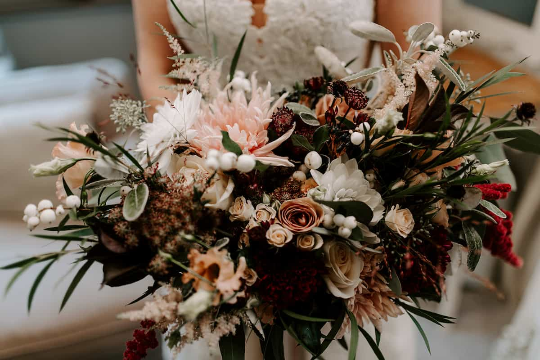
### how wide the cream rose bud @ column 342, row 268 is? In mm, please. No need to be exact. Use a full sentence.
Edge to edge, the cream rose bud @ column 342, row 268 spans 45 mm.

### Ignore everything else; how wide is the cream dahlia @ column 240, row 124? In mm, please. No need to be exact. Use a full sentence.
The true width of the cream dahlia @ column 240, row 124 is 107 mm.

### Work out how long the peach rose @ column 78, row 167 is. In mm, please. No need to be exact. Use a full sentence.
Measured along its longest side, the peach rose @ column 78, row 167 is about 89 mm.

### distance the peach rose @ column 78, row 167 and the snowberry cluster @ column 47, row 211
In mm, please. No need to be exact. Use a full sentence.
A string stretched from the peach rose @ column 78, row 167 to the snowberry cluster @ column 47, row 211 would measure 78 mm.

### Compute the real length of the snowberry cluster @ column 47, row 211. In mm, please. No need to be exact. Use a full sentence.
The object referred to as the snowberry cluster @ column 47, row 211 is roughly 64 mm long.

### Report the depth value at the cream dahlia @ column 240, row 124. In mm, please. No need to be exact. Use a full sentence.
From where the picture was taken, the cream dahlia @ column 240, row 124 is about 613 mm away.

